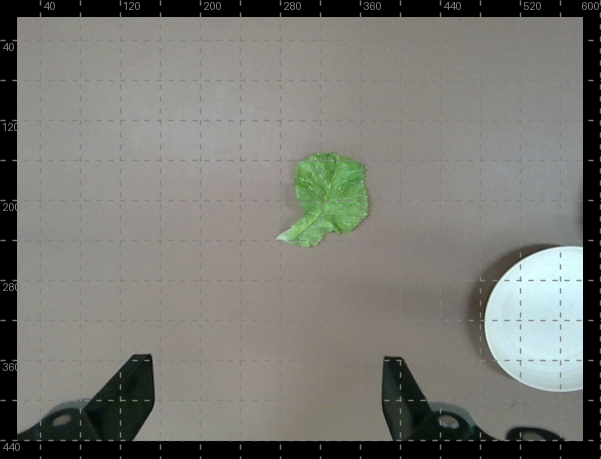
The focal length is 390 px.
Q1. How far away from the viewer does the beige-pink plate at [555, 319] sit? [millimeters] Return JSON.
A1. {"answer_mm": 590}

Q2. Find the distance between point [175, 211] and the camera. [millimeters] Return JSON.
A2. {"answer_mm": 623}

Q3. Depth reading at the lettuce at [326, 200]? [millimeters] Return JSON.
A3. {"answer_mm": 597}

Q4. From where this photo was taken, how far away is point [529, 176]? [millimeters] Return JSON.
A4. {"answer_mm": 581}

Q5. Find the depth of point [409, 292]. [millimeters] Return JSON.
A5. {"answer_mm": 613}

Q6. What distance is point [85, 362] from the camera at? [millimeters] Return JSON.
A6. {"answer_mm": 666}

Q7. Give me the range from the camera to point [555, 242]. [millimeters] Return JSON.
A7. {"answer_mm": 588}

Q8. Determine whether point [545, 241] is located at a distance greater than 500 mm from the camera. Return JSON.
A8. {"answer": true}

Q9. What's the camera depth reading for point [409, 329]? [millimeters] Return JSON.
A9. {"answer_mm": 620}

